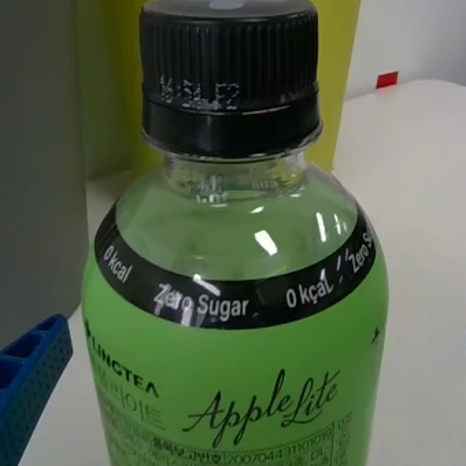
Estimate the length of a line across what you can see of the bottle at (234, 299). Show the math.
Real size ≈ 5.7 cm
Edges: (82, 299), (387, 299)
Size in the image = 387 - 82 = 305 px
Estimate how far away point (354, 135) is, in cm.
57.4
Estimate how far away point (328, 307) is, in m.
0.089
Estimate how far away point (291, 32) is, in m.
0.083
